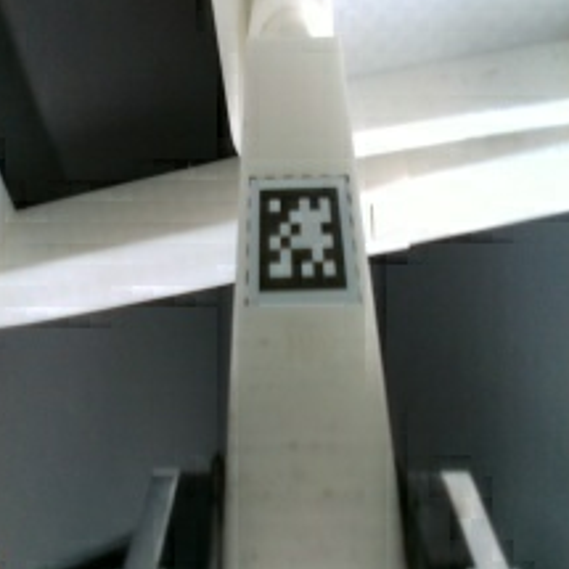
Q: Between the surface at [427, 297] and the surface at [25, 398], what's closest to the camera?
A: the surface at [427, 297]
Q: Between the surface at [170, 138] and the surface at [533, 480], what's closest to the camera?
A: the surface at [170, 138]
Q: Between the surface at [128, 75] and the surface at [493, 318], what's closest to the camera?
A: the surface at [128, 75]
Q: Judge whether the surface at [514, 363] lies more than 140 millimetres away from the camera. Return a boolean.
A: true
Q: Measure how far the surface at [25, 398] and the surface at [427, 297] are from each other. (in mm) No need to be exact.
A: 272 millimetres
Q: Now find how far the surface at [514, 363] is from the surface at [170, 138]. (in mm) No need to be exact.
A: 215 millimetres
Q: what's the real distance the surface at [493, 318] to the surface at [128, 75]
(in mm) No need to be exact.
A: 210 millimetres
